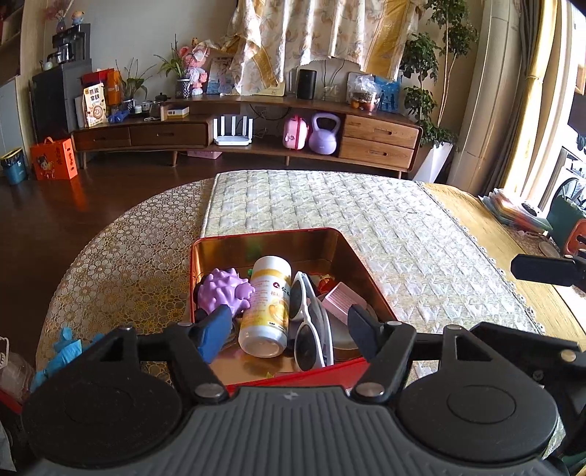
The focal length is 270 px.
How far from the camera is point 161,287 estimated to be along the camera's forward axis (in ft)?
1.05

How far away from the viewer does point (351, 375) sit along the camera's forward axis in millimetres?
211

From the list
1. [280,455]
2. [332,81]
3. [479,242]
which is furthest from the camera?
[332,81]

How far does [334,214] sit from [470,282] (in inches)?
10.59

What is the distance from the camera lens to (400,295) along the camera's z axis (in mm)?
346

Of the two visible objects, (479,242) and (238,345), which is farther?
(479,242)

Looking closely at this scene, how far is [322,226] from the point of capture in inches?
18.07

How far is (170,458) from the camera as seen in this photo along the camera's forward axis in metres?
0.04

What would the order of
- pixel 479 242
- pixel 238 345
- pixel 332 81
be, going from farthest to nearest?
pixel 332 81 > pixel 479 242 > pixel 238 345

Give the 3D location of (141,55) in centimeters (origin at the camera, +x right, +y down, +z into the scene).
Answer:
(-110.2, -140.2, 145.4)

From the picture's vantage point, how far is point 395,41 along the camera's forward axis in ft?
4.42

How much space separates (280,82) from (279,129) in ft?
1.17

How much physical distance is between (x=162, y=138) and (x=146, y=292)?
1.60 meters

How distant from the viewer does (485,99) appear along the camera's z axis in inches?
50.79

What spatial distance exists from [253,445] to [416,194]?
0.67 m

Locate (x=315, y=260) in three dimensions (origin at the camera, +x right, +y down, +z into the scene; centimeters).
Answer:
(3.4, 2.3, 36.6)

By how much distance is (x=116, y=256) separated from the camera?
355 millimetres

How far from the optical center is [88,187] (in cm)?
145.7

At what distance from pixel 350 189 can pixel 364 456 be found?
1.908ft

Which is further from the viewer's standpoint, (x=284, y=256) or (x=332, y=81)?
(x=332, y=81)

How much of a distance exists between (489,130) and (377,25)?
40.20 inches

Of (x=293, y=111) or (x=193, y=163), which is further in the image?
(x=193, y=163)

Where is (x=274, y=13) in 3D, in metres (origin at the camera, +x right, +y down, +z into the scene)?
(-0.094, -1.450, 1.269)
